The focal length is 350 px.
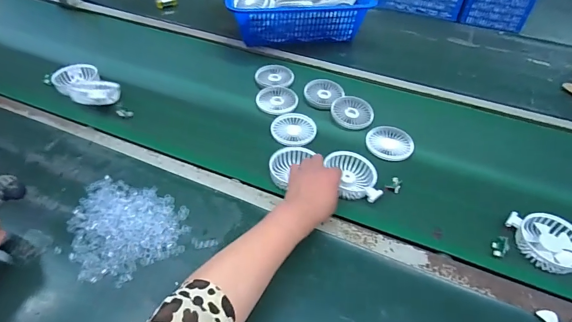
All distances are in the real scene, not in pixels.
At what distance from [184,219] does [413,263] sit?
34.8 centimetres

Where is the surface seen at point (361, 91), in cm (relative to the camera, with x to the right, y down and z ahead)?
(17.2, -15.8, 80.2)

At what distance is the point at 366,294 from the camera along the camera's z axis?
0.479m

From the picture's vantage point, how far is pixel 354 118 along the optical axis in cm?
73.1

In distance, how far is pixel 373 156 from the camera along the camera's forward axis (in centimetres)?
65.5

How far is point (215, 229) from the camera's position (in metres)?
0.539

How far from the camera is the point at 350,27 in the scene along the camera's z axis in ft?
3.026

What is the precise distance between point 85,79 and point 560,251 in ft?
3.046

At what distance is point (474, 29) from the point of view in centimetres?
103.1

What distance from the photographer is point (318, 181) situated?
0.502 metres

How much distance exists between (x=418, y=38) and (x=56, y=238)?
3.120 ft

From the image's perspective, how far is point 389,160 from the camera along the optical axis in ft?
2.122

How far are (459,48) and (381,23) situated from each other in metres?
0.233

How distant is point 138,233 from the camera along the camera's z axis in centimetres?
51.9

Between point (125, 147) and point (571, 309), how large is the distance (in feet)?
2.416

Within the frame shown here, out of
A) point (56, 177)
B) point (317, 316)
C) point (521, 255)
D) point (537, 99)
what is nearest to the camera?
point (317, 316)

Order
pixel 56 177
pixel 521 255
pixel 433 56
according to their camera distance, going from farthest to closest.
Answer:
1. pixel 433 56
2. pixel 56 177
3. pixel 521 255

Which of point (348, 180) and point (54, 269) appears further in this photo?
point (348, 180)

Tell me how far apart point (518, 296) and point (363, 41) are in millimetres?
713

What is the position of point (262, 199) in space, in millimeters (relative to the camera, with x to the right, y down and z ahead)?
(-40, 63, 583)

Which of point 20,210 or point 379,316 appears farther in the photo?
point 20,210

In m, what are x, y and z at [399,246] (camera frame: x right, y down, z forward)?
(0.170, 0.128, 0.529)

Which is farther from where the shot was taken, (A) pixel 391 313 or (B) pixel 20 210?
(B) pixel 20 210
